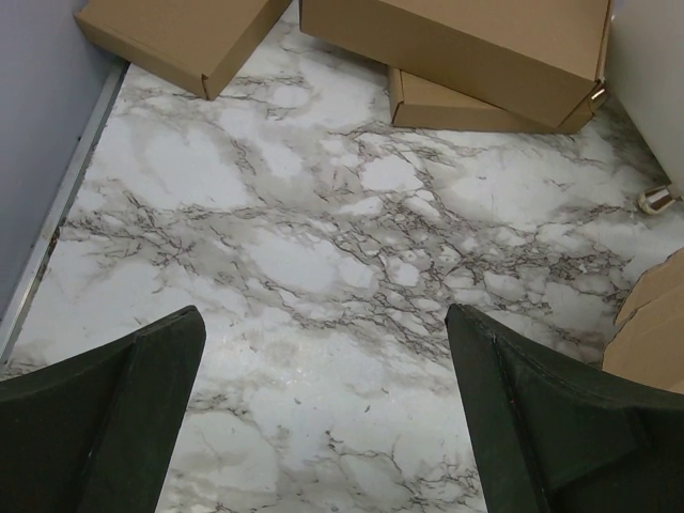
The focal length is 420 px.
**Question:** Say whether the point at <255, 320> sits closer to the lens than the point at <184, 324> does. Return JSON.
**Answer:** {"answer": false}

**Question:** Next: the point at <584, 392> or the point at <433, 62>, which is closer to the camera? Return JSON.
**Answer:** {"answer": "point at <584, 392>"}

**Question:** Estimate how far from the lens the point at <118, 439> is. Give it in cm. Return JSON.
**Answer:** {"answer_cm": 9.2}

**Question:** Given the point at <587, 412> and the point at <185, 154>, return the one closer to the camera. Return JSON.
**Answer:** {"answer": "point at <587, 412>"}

